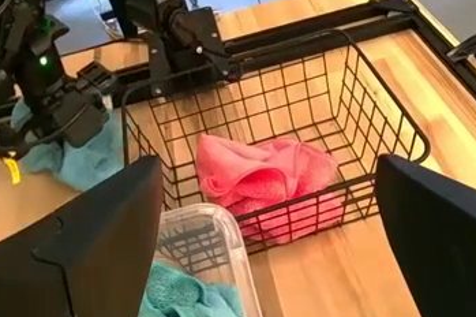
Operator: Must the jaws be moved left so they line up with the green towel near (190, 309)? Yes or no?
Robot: yes
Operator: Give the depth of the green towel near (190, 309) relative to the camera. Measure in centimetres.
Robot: 32.8cm
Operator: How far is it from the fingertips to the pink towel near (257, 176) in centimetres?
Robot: 36.1cm
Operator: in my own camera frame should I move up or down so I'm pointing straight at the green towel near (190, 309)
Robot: down
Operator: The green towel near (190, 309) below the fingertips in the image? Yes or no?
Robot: yes
